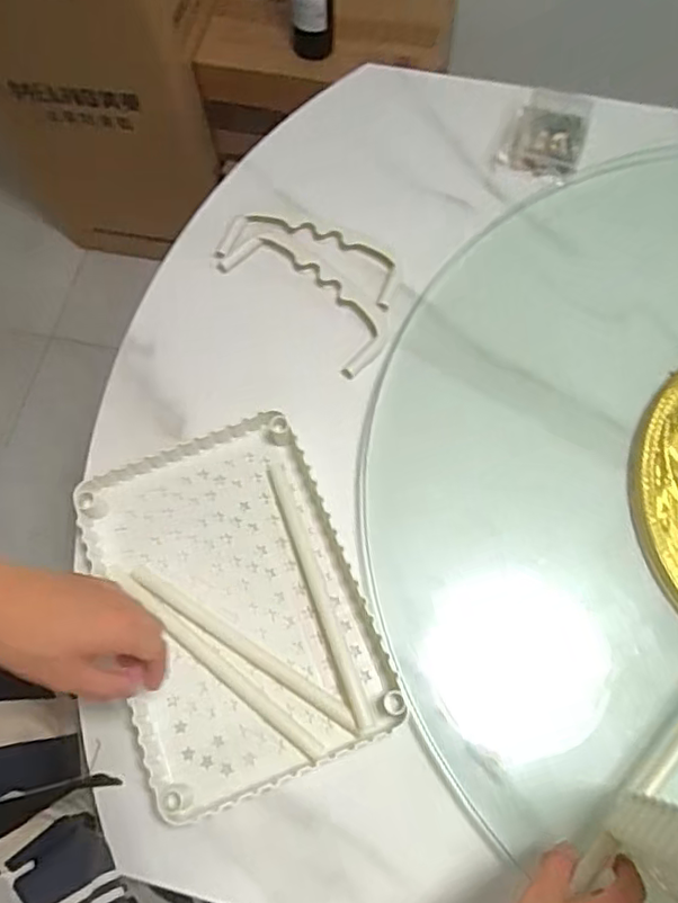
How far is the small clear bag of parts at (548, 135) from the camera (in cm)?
73.9
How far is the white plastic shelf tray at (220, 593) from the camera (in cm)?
55.0
